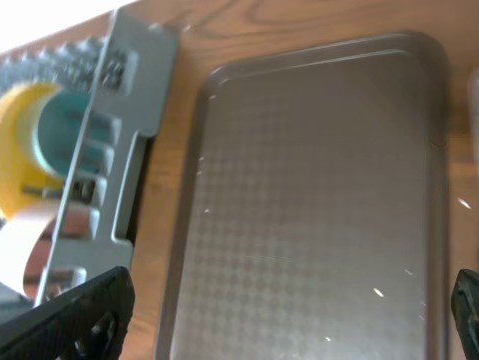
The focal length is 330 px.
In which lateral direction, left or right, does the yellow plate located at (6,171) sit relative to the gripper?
left
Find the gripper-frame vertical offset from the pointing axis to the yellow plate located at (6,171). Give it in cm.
7.4 down
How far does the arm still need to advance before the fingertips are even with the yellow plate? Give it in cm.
26.3
